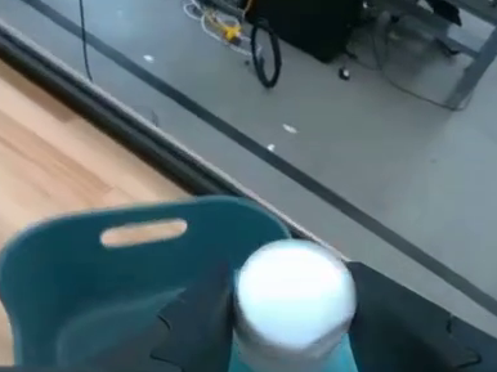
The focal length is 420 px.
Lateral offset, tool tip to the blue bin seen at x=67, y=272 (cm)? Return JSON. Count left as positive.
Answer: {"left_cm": 11.2}
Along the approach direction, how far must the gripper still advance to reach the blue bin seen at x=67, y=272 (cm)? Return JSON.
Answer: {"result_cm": 10.6}
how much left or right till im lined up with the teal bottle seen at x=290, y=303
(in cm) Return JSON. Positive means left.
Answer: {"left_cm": 0.3}
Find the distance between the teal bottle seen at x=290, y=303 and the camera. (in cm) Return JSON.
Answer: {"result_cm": 9.1}
